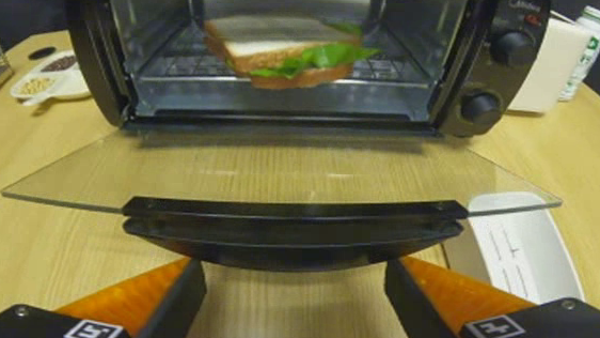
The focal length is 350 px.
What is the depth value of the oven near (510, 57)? The camera sees the oven near (510, 57) at a depth of 23cm.
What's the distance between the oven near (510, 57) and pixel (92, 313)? distance from the oven near (510, 57) to pixel (92, 313) is roughly 31cm
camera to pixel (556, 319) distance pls Looking through the camera, pixel (556, 319) is about 7cm away.
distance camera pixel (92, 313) In camera coordinates, pixel (92, 313) has a depth of 9cm.
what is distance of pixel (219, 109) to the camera From the lens, pixel (219, 109) is about 32cm away.
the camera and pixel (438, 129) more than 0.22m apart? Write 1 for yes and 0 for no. 1
